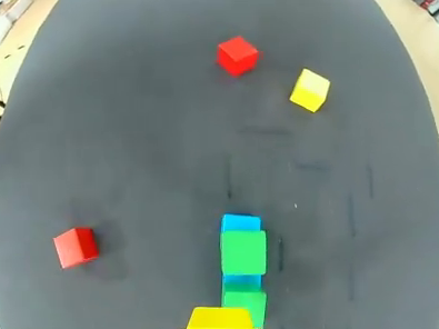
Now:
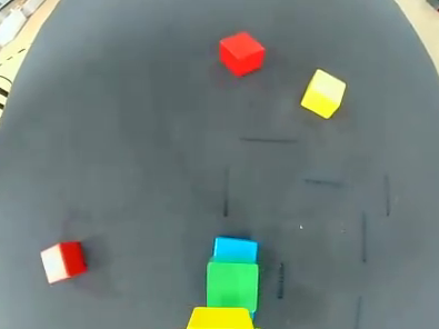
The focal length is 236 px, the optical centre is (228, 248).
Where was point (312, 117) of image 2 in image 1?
[301, 111]
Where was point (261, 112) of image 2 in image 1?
[256, 108]
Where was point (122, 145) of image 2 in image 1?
[130, 138]
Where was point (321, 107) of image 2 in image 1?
[308, 102]
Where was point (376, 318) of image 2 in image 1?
[368, 290]
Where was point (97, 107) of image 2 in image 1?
[103, 104]
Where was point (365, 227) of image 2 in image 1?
[352, 207]
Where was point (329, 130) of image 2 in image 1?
[317, 122]
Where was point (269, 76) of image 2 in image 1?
[262, 75]
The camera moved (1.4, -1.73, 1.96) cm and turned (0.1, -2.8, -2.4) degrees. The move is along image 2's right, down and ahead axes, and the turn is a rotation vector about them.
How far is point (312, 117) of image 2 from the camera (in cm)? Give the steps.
Same point in image 1: (301, 111)
Lens distortion: too large to triangulate
Depth by eye ≈ 18.5 cm
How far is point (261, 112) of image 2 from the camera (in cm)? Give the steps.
Same point in image 1: (256, 108)
Lens distortion: too large to triangulate
Depth by eye ≈ 18.4 cm
